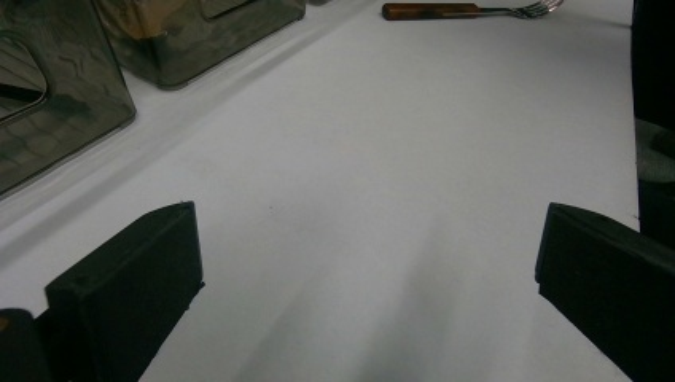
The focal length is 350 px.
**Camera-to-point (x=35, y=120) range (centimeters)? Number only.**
14.6

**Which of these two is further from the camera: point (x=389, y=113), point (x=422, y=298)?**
point (x=389, y=113)

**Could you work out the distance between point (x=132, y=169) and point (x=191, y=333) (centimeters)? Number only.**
9.1

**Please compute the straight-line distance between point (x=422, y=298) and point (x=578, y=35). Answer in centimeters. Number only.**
33.9

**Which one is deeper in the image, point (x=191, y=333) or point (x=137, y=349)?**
point (x=191, y=333)

